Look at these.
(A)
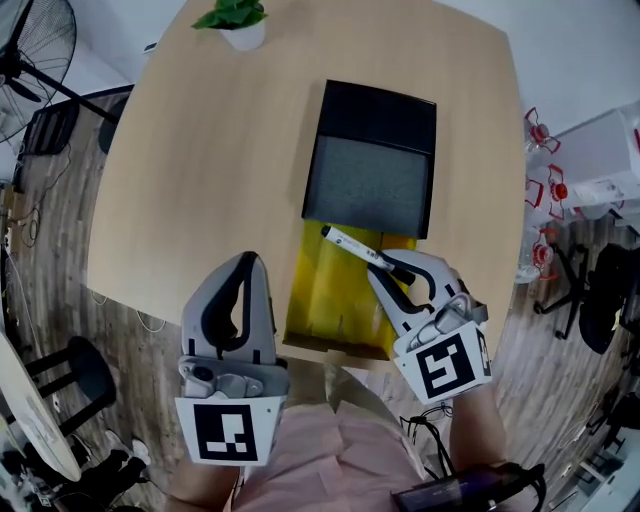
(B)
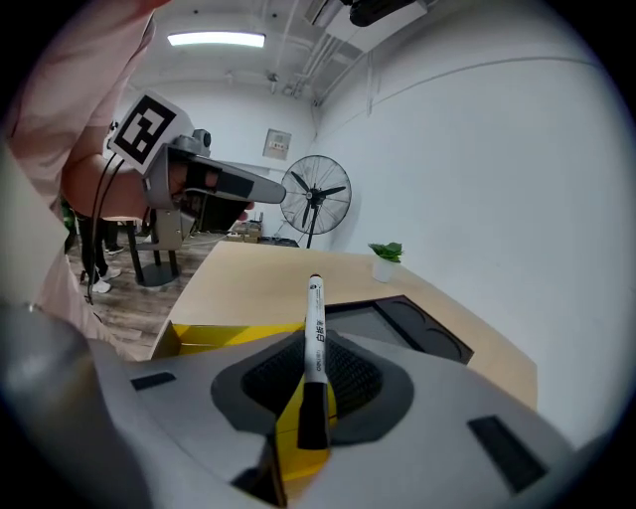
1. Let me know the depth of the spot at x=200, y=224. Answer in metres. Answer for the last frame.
0.170 m
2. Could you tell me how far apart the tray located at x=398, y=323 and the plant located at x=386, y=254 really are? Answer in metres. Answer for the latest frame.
0.329 m
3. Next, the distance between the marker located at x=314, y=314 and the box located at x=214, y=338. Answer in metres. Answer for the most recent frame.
0.178 m
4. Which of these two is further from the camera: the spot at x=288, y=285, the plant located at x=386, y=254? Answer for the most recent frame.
the plant located at x=386, y=254
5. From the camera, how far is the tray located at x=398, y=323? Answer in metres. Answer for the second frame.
0.235 m
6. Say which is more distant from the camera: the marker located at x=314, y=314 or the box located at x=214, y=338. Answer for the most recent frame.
the box
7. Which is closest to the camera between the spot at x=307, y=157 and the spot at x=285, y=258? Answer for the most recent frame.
the spot at x=285, y=258
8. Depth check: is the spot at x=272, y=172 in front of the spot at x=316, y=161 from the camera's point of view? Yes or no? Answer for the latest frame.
no
